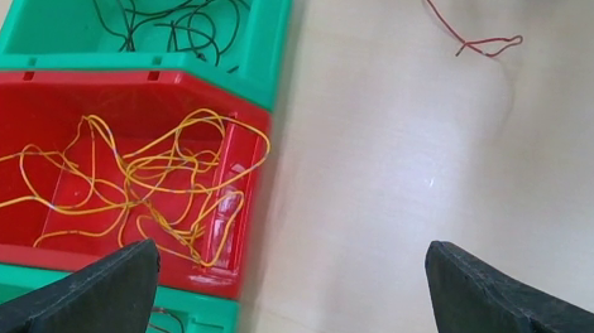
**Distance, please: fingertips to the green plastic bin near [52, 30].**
11.8 inches

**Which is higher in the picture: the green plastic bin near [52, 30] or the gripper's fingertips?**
the green plastic bin near [52, 30]

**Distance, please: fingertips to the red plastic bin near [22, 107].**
10.5 inches

